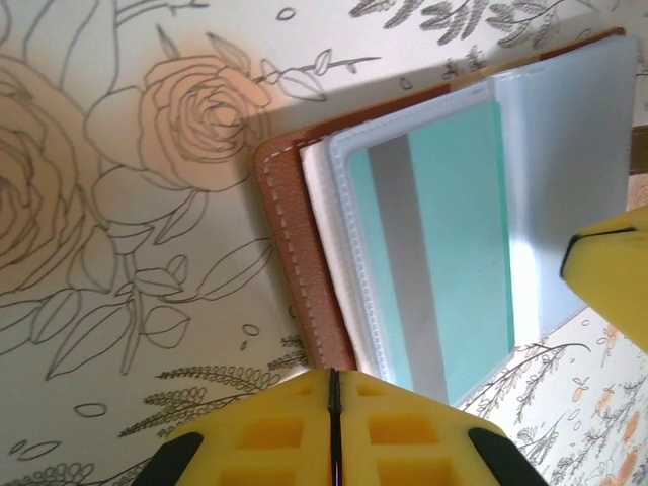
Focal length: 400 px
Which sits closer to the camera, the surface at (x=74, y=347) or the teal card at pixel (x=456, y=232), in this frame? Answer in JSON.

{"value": "surface at (x=74, y=347)"}

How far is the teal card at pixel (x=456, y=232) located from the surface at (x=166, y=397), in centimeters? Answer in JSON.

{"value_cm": 8.3}

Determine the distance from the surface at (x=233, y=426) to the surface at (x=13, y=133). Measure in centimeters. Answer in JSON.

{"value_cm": 5.9}

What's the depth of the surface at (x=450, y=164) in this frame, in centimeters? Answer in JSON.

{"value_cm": 10.2}

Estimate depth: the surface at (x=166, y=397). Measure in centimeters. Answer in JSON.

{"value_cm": 8.4}

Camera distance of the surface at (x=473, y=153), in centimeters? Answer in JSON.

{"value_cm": 10.7}

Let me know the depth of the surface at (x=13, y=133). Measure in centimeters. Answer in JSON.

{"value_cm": 6.2}

